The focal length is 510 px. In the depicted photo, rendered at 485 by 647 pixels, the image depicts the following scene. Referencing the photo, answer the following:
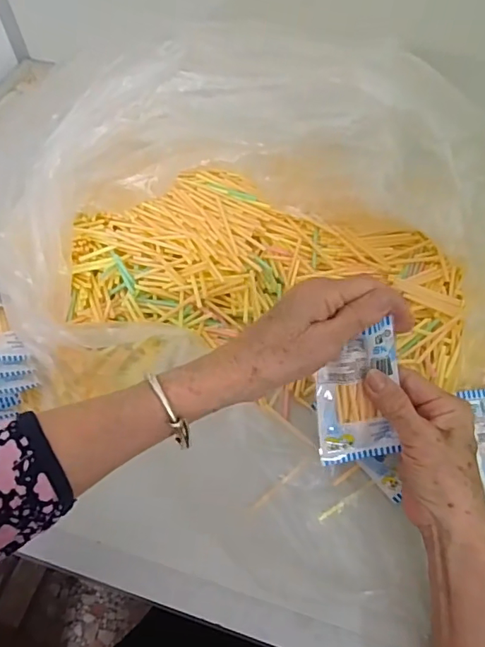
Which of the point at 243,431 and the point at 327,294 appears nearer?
the point at 327,294

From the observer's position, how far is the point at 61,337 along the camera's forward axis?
0.406m

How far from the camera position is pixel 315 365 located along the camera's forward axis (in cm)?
31.0

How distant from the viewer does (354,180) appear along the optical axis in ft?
1.456

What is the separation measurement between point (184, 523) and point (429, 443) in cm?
19.3

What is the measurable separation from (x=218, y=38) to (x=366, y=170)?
571 millimetres

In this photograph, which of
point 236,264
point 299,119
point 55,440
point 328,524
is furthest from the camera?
point 236,264

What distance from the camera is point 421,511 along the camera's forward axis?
1.047 feet

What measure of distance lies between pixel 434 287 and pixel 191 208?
9.69 inches

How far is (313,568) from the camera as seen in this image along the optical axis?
34.7 centimetres

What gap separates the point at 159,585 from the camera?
14.03 inches

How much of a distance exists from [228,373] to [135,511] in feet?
0.529

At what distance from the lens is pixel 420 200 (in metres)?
0.411

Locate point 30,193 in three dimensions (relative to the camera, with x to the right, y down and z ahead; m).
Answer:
(-0.178, -0.107, 0.449)

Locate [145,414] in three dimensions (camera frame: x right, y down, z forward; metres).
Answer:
(-0.057, 0.056, 0.299)

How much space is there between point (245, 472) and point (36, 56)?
71.6 cm

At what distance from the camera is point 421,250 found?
1.671 feet

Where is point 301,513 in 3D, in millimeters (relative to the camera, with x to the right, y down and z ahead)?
(46, 147, 373)

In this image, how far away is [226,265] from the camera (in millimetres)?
481

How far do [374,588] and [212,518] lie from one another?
129mm

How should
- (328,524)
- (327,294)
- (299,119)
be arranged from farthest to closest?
(299,119)
(328,524)
(327,294)

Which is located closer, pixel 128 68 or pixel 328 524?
pixel 328 524

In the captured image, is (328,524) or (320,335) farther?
(328,524)
